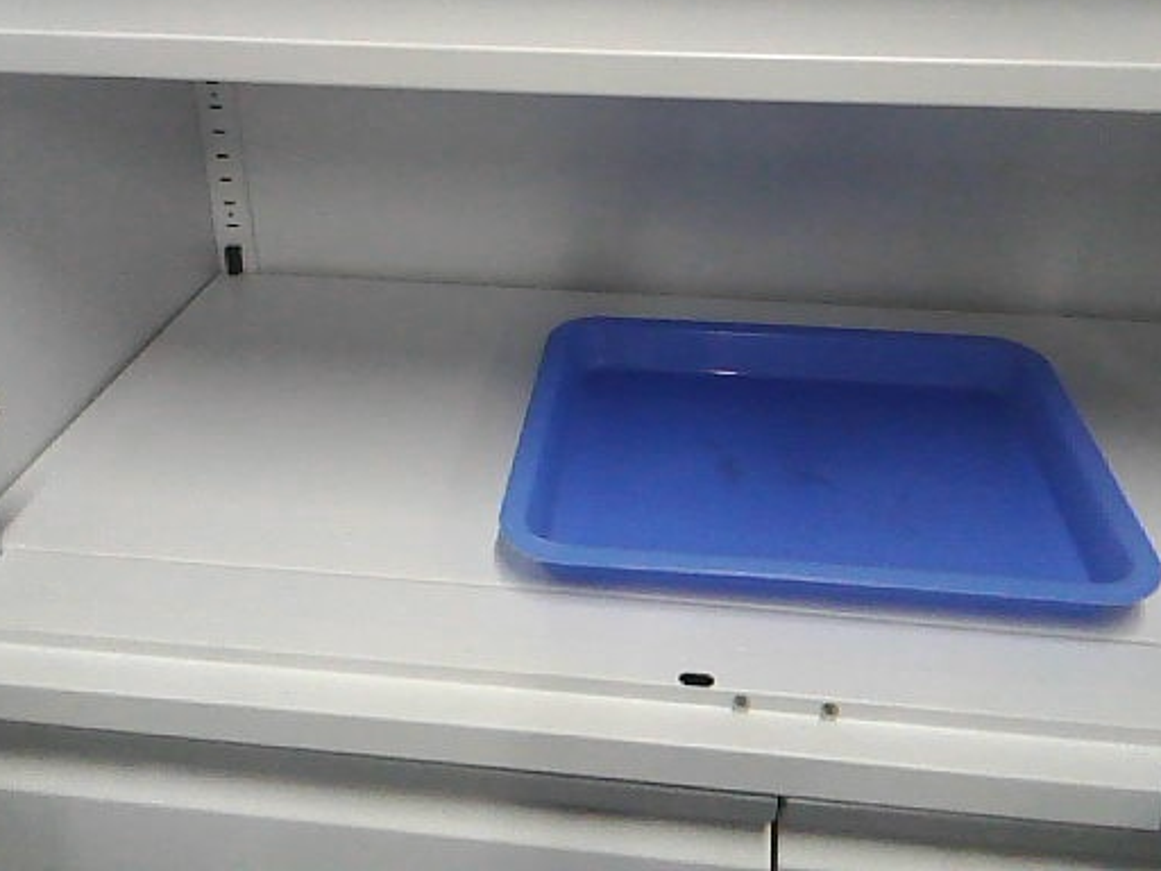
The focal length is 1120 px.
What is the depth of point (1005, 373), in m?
0.76
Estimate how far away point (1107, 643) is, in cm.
55.0
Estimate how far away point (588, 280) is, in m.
0.91
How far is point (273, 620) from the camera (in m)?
0.56
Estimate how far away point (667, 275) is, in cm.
90.7
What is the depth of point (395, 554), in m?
0.60
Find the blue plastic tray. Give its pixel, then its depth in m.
(856, 459), 0.678 m
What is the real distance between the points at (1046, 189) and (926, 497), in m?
0.32
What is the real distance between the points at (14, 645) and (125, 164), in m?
0.35
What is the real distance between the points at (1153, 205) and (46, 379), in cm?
78.1
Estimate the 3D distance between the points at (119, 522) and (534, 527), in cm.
24.5
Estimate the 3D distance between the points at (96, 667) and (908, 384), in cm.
52.1
